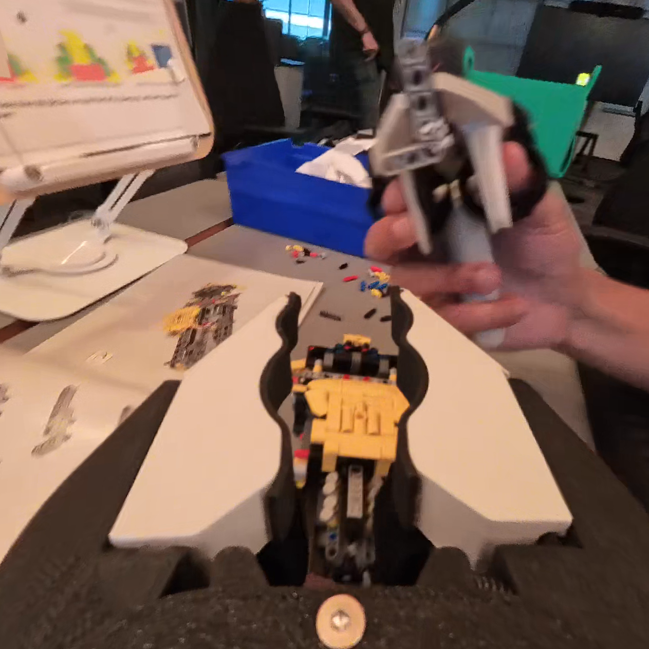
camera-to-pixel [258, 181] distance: 60.7cm
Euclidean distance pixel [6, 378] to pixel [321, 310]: 28.3cm
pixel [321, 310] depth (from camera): 47.1cm
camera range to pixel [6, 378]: 28.4cm
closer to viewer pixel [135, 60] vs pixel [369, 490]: Pixel [369, 490]
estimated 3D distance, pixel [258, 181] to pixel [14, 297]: 32.8cm
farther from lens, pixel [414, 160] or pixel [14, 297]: Pixel [14, 297]
